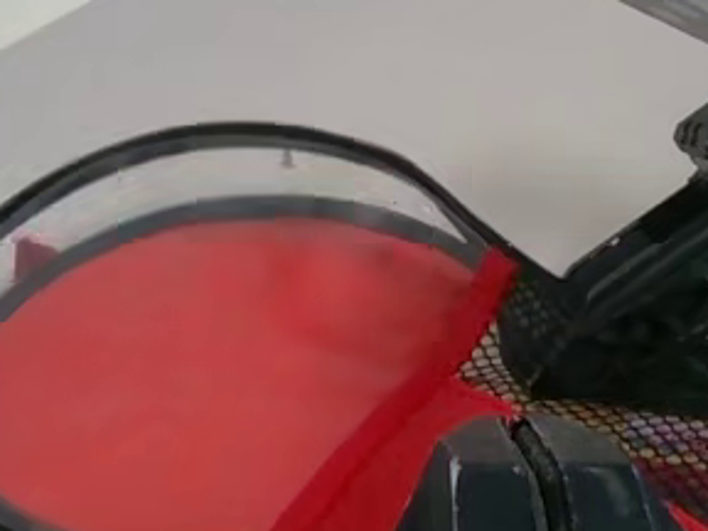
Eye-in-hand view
what is distance of the spot at pixel (47, 192) to the camera
[meters] Use a full sentence.
The spot at pixel (47, 192) is at a depth of 0.359m.

For this image, determine the depth of the spot at pixel (387, 328). [meters] Use a full sentence.
The camera's distance to the spot at pixel (387, 328) comes out to 0.296m.

Camera-to-spot at pixel (239, 205) range in meters? Use a full sentence.
By my estimate, the spot at pixel (239, 205) is 0.357m from the camera.

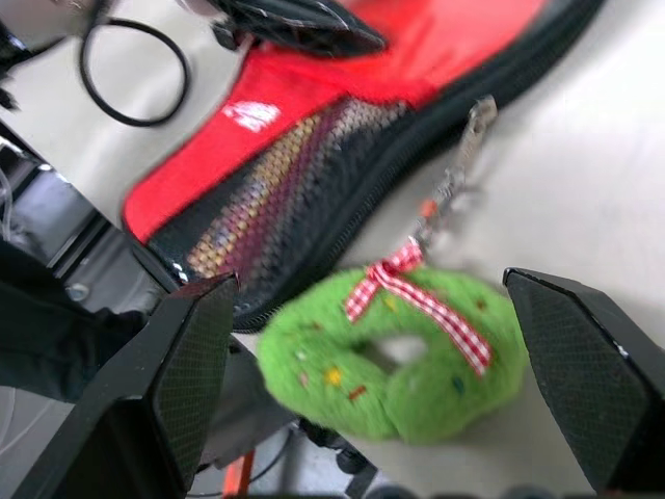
what is distance of the green charm seen at (401, 359) to the camera
[meters] Use a full sentence.
The green charm seen at (401, 359) is at a depth of 0.136m.

For this image, determine the depth of the spot at pixel (379, 313). [meters] Use a full sentence.
The camera's distance to the spot at pixel (379, 313) comes out to 0.137m.

Camera-to-spot at pixel (622, 236) range in meters? Use a full sentence.
By my estimate, the spot at pixel (622, 236) is 0.131m from the camera.

